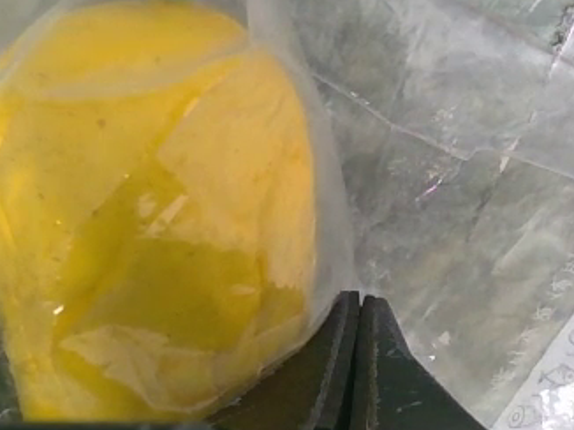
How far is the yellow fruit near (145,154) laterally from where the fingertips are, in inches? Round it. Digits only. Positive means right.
-1
